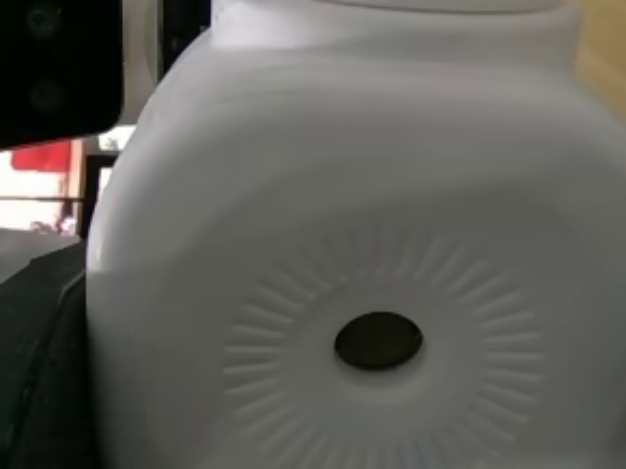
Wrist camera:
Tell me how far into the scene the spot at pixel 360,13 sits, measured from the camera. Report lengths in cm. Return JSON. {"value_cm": 7.2}
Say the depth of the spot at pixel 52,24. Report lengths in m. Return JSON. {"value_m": 0.196}
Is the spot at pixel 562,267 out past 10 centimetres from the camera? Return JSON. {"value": false}
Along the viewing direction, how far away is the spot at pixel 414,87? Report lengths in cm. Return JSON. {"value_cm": 7.0}
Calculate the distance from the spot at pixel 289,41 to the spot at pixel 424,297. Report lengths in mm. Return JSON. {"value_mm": 26}
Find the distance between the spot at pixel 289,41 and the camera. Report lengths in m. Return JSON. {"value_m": 0.075}
